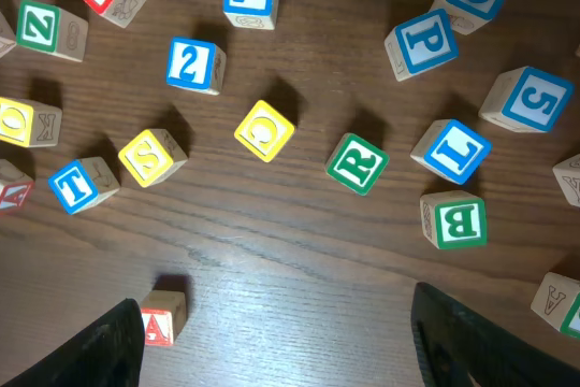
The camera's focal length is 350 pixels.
To point right at the cube at [421, 46], I need to shift 9.1 centimeters right and 6.4 centimeters up.
From the hand's current position, the block at [452, 149] is to the right.
